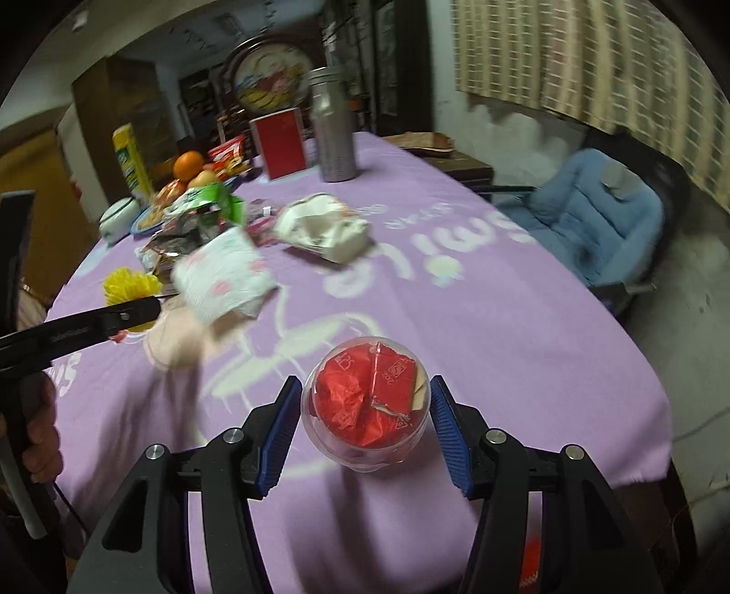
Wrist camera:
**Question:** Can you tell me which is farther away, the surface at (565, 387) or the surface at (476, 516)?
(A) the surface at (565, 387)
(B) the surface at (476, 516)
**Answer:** A

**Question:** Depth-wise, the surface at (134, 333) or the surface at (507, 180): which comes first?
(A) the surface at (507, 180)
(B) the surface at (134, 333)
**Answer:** B

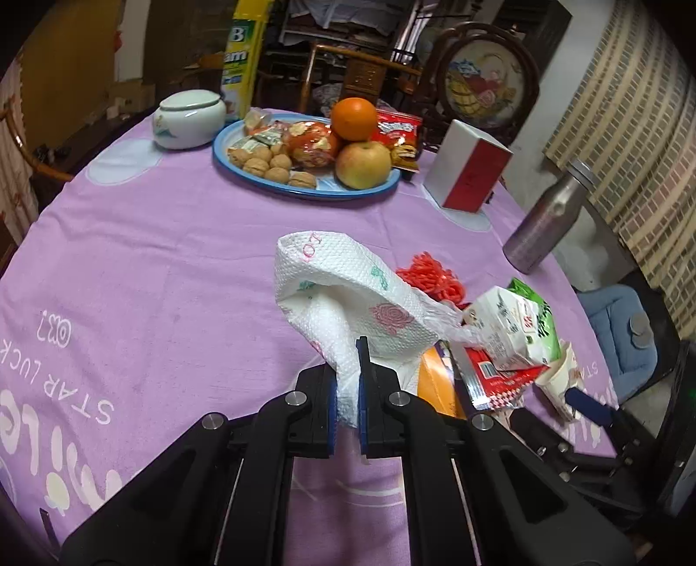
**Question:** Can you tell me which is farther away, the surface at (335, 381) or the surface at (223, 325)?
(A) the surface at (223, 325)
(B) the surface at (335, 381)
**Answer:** A

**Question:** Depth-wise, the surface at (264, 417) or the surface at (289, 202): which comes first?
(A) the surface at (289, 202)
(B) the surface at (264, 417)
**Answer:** B

